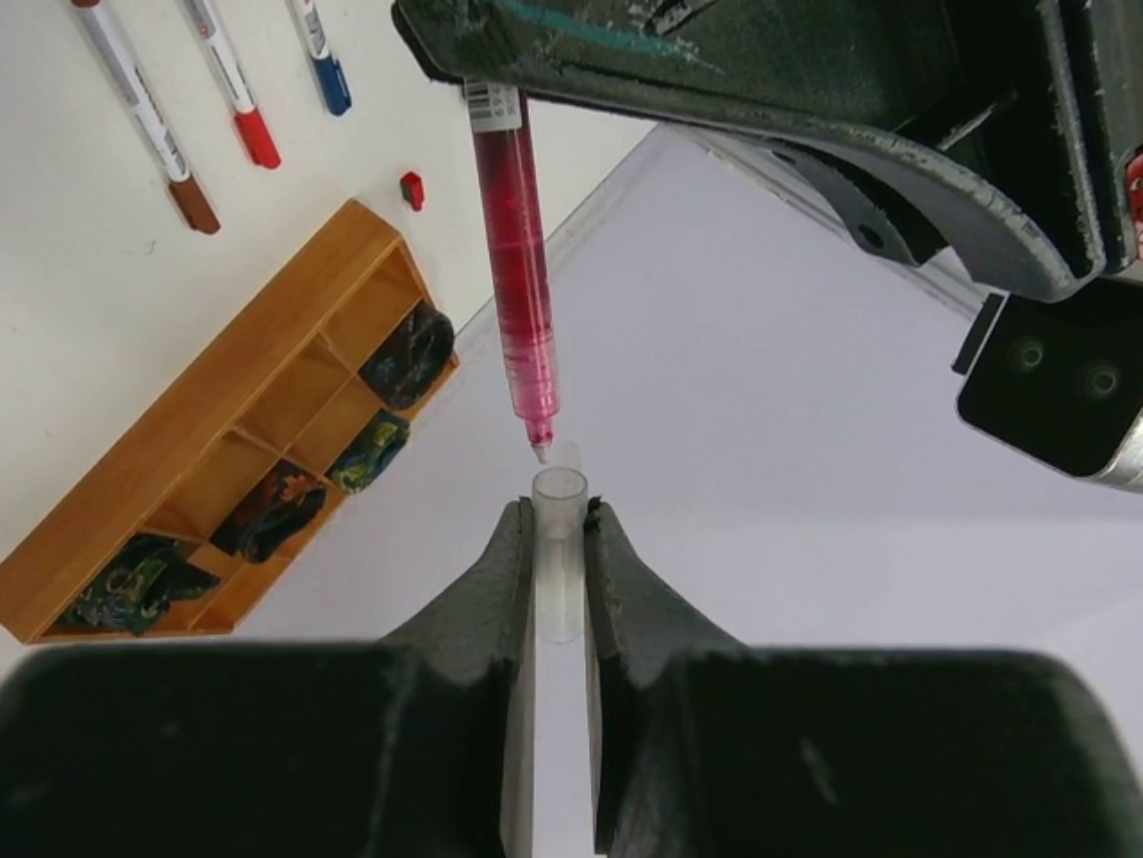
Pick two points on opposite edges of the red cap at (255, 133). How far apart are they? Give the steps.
Physical size ~ 3.3 cm
Edges: (246, 113), (271, 169)
Apparent size = sqrt((271 - 246)**2 + (169 - 113)**2) = 61 px
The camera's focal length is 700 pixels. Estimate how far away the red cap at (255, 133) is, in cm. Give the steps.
Distance from the camera = focal length * physical size / apparent size = 700 * 3.3 / 61 = 37.9 cm
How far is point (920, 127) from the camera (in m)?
0.115
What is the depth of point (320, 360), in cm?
53.4
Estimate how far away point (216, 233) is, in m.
0.403
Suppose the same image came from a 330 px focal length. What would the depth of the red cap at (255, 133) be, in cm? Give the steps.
Distance from the camera = focal length * physical size / apparent size = 330 * 3.3 / 61 = 17.9 cm
